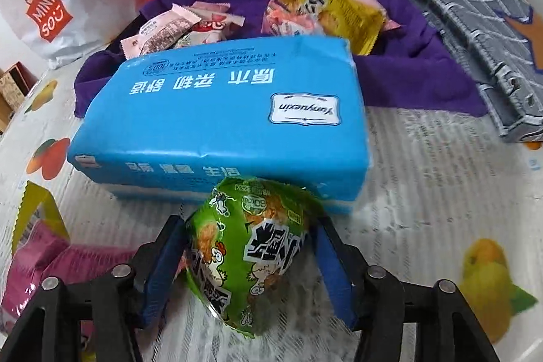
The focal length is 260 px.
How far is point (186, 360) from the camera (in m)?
0.094
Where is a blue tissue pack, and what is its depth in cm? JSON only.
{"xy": [227, 114], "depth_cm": 10.3}
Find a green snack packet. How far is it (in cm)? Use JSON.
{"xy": [250, 247], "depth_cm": 8.5}
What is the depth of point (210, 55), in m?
0.129
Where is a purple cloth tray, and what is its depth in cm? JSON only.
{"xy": [422, 68], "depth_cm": 13.2}
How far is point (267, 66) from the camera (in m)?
0.113
